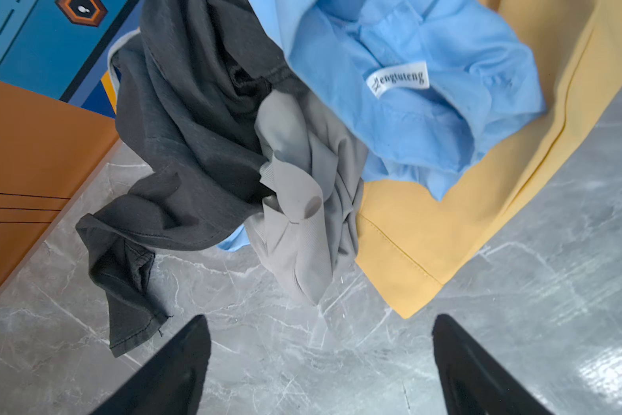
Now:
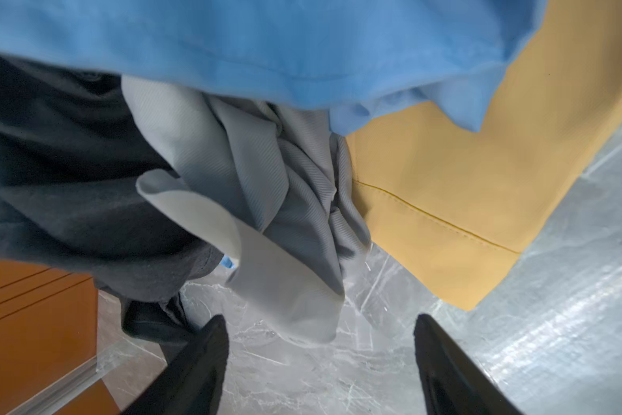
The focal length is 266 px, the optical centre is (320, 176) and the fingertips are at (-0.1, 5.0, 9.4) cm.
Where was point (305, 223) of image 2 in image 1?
[329, 220]
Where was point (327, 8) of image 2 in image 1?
[394, 119]
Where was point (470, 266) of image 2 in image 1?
[414, 286]
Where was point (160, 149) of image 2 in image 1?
[270, 140]
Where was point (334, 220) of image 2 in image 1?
[343, 228]
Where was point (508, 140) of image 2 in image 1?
[450, 215]
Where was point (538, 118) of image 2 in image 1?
[466, 210]
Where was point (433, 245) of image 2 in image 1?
[395, 268]
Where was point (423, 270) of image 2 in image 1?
[383, 284]
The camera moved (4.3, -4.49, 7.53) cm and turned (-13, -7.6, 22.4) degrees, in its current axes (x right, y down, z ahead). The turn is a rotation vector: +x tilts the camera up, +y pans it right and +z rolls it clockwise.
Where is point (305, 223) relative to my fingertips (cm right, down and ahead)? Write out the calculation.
In image 1: (329, 220)
Lens distortion: small
Corrected for the turn = (329, 220) rotated by (13, 7.6, -22.4) degrees = (368, 147)
Parallax in y = 147 − 223 = -76 px
Pixels from centre = 147 − 176 = -29 px
Depth = (focal length × move down − pixels from centre × move ahead) / parallax = (266 × (-4.49) − (-29) × 7.53) / (-76) = (-1194.34 − (-218.37)) / (-76) = -975.97 / (-76) = 12.8 cm
Right of the camera = (x − centre x) × depth / focal length = (305 − 320) × 12.8 / 266 = -0.7 cm
Down from the camera = (y − centre y) × depth / focal length = (223 − 176) × 12.8 / 266 = 2.3 cm
Offset = (right, down, depth) − fingertips = (-0.7, 2.3, 12.8) − (-0.1, 5.0, 9.4) = (-0.6, -2.7, 3.4) cm
Would closing now pinch that exact spot? no
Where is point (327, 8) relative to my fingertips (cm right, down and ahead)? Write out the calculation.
In image 1: (394, 119)
Lens distortion: small
Corrected for the turn = (394, 119) rotated by (13, 7.6, -22.4) degrees = (397, 13)
Parallax in x = 397 − 327 = 70 px
Pixels from centre = 397 − 320 = 77 px
Depth = (focal length × move right − pixels from centre × move ahead) / parallax = (266 × 4.3 − 77 × 7.53) / 70 = (1143.8 − 579.81) / 70 = 563.99 / 70 = 8.1 cm
Right of the camera ≈ 0.2 cm
Down from the camera ≈ -4.8 cm
Offset = (right, down, depth) − fingertips = (0.2, -4.8, 8.1) − (-0.1, 5.0, 9.4) = (0.3, -9.8, -1.3) cm
Would closing now pinch that exact spot? no
